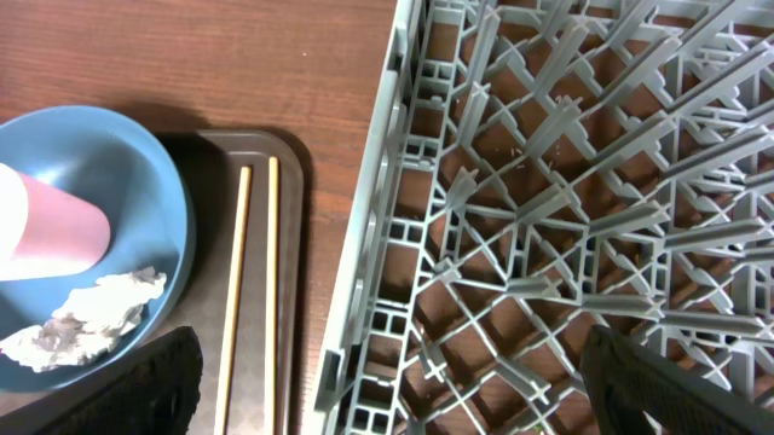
Q1. distance left right from fingers to the small light-blue bowl at (76, 145) in cm?
A1. left 24.8

Q2. i need the depth for the small light-blue bowl at (76, 145)
(in cm)
A2. 31.2

